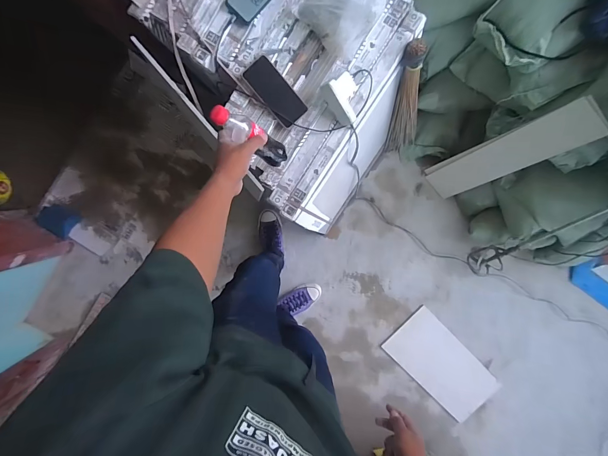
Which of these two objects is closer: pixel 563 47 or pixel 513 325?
pixel 563 47

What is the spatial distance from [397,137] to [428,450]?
142.4 centimetres

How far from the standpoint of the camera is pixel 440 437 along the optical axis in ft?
5.023

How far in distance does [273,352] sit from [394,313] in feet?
3.138

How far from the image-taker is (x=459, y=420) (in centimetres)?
152.3

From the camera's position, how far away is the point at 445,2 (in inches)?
40.58

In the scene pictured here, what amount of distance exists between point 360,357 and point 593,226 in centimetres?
104.7

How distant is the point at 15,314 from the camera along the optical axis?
113.2cm

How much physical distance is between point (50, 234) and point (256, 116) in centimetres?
100.8

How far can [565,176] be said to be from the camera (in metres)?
1.121

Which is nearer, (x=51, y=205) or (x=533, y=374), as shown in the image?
(x=51, y=205)

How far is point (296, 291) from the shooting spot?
4.528ft

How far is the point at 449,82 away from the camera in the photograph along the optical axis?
1.151 metres

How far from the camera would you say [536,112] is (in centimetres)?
103.7

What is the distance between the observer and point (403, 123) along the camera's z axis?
1.146 meters

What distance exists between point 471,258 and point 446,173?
389 mm

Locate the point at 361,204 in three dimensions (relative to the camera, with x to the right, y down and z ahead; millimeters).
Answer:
(246, -100, 1370)

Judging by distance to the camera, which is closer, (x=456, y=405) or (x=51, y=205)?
(x=51, y=205)

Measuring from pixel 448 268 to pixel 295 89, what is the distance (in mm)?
1063

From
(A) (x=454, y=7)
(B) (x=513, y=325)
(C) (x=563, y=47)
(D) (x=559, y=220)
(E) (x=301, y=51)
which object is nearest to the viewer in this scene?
(E) (x=301, y=51)

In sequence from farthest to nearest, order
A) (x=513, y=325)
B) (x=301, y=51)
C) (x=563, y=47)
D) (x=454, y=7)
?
1. (x=513, y=325)
2. (x=454, y=7)
3. (x=563, y=47)
4. (x=301, y=51)

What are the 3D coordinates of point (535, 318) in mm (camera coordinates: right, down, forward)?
(1055, 414, 1463)

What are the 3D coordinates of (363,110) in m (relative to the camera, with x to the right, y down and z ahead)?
(0.152, -0.299, 0.816)
